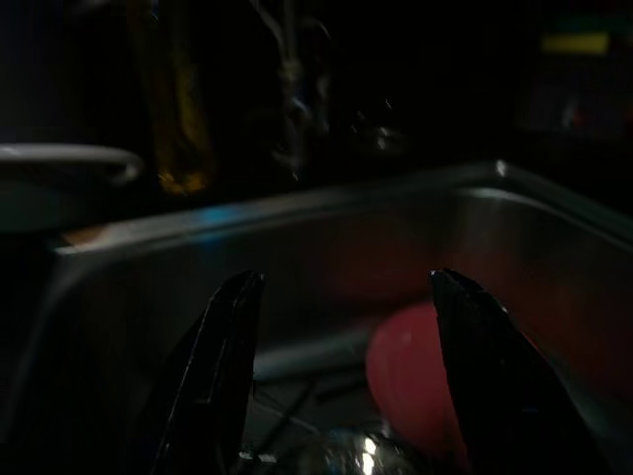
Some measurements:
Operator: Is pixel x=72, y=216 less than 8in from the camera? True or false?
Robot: False
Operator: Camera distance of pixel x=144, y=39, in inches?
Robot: Maybe 12.6in.
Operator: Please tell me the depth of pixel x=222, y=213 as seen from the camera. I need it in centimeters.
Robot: About 40.2cm from the camera.
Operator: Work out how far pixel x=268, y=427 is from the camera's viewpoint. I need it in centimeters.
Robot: 41.9cm from the camera.
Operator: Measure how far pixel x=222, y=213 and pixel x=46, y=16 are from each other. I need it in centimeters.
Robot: That's roughly 20.2cm.
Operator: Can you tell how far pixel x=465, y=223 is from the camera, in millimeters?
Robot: The camera is 474mm from pixel x=465, y=223.
